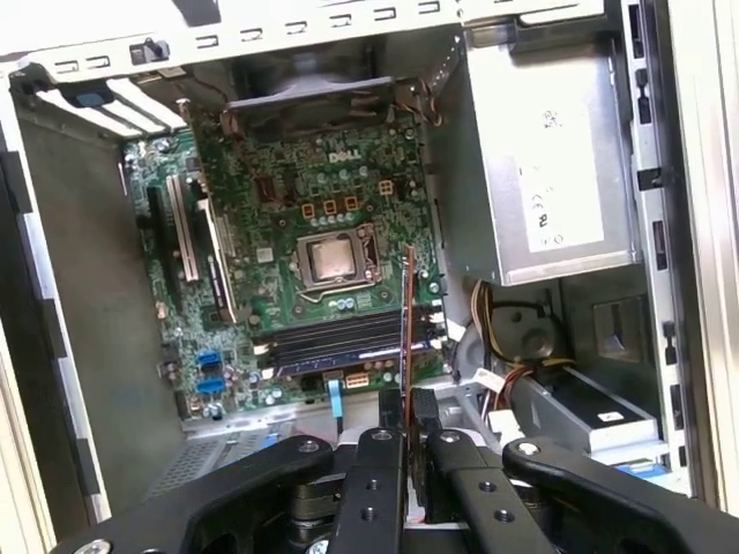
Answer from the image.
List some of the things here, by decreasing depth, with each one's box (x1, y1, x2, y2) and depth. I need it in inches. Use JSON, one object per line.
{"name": "green expansion card", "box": [124, 112, 443, 419], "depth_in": 15.4}
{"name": "black cooling fan", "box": [229, 43, 394, 140], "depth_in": 9.5}

